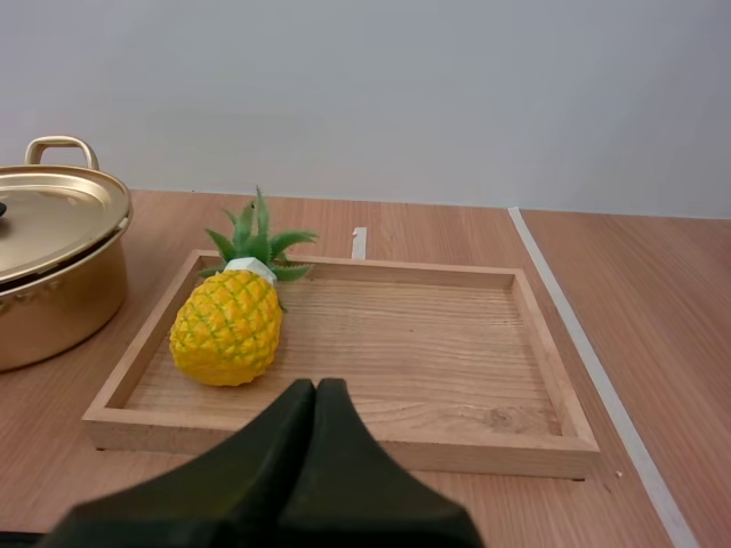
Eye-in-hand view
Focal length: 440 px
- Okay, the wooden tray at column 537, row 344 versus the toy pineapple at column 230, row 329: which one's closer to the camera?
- The toy pineapple
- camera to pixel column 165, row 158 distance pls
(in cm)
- 46.4 cm
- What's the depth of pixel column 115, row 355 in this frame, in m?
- 0.289 m
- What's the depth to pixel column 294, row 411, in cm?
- 9.2 cm
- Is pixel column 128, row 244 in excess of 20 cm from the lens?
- Yes
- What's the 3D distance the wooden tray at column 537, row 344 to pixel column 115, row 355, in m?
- 0.278 m
